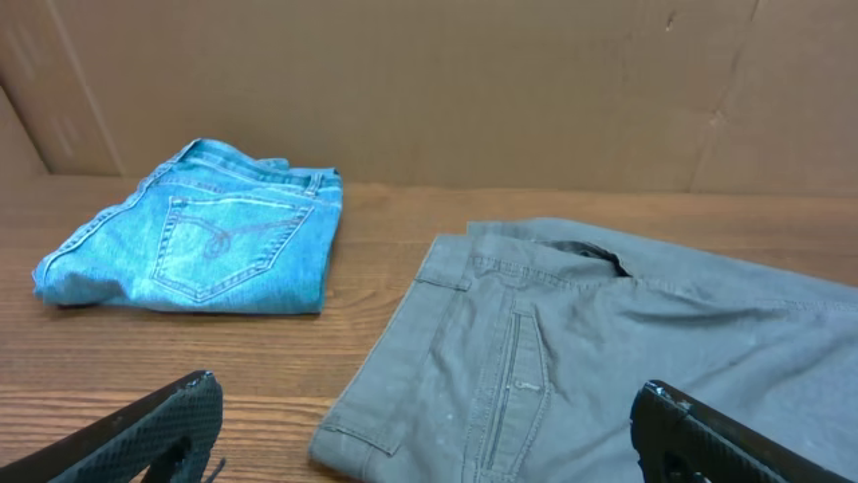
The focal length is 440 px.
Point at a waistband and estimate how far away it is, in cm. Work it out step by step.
Position in the image: (209, 152)
Opposite edges: (184, 148), (341, 186)
Apparent size = √((341 - 184)² + (186 - 148)²) = 162 px
Actual size ≈ 19.5 cm
Distance = focal length · actual size / apparent size = 440 · 19.5 / 162 = 53.0 cm
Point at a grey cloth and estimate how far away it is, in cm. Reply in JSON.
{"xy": [558, 310], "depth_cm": 38.2}
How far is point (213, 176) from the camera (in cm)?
50.0
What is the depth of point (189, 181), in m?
0.48
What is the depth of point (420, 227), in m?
0.51
